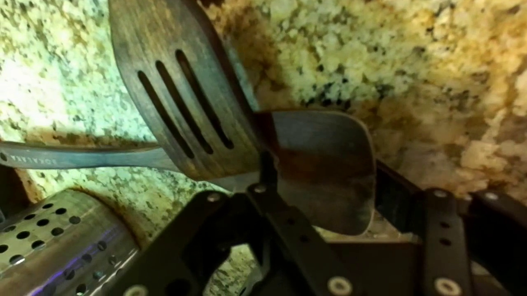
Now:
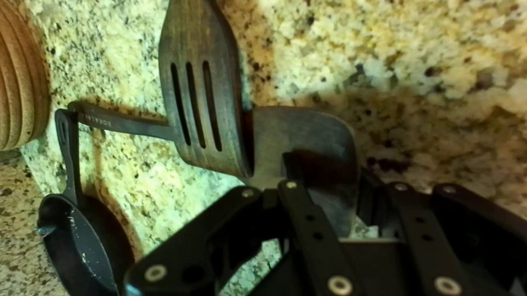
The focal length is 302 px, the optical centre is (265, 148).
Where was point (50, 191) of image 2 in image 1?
out of view
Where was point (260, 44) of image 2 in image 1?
out of view
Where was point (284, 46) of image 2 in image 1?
out of view
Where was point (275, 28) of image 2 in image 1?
out of view
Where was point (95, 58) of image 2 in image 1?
out of view
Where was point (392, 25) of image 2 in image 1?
out of view
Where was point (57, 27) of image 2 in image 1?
out of view
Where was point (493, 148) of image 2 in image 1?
out of view
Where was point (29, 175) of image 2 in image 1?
out of view
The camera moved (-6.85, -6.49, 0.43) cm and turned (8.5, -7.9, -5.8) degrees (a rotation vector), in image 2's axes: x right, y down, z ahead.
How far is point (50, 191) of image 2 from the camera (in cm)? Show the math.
Match in image 1: out of view, so can't triangulate
Estimated depth ≈ 42.6 cm
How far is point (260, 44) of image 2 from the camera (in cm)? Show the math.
Match in image 1: out of view, so can't triangulate
Estimated depth ≈ 19.0 cm
